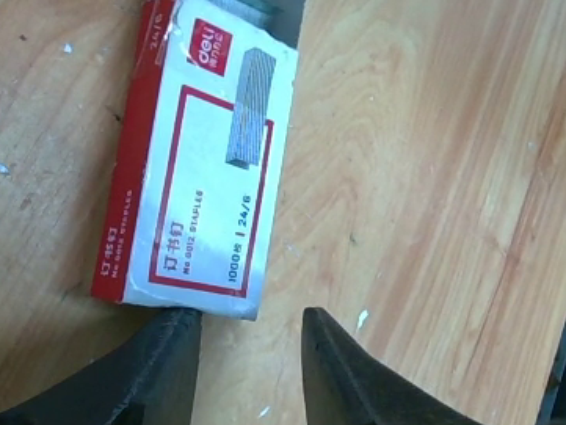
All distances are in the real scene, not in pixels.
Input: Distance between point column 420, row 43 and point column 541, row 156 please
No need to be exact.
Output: 10 cm
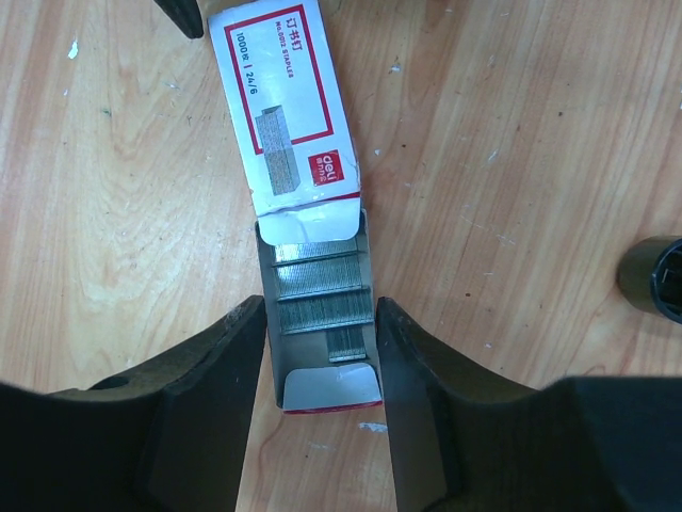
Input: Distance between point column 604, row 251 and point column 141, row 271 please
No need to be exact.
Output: 17 cm
